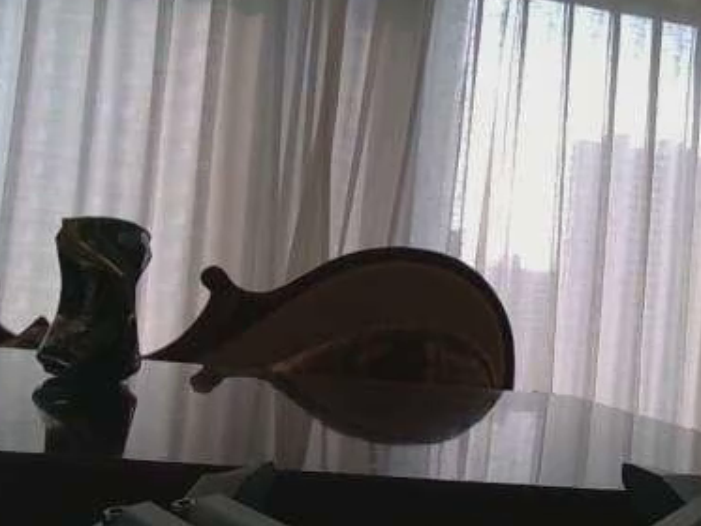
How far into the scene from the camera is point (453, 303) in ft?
6.388

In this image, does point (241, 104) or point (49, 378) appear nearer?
point (49, 378)

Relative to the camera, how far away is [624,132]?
2776mm

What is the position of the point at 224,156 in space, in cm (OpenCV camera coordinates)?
(-42.8, -36.1, 260.4)

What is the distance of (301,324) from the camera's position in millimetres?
1917

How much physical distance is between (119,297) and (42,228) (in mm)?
2229

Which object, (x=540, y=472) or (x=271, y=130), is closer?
(x=540, y=472)

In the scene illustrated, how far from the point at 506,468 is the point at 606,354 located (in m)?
2.578

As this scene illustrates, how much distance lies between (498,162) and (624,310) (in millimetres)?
737

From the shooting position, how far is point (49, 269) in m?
2.446

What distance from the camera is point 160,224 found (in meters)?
2.524

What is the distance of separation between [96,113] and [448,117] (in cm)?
121.4

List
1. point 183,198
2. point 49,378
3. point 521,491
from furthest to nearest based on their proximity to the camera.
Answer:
point 183,198 > point 49,378 > point 521,491

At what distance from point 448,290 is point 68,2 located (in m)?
1.653

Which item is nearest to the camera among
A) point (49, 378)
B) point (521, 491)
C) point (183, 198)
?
point (521, 491)

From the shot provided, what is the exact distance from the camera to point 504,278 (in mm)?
2679

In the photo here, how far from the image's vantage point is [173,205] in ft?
8.435

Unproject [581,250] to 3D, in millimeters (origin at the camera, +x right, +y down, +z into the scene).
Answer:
(871, -45, 2714)

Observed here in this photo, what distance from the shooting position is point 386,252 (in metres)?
1.975

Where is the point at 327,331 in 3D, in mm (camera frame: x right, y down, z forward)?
(-55, 179, 1899)

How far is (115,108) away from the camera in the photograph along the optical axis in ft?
8.463

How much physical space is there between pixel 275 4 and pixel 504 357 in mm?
1516

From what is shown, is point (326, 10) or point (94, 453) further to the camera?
point (326, 10)
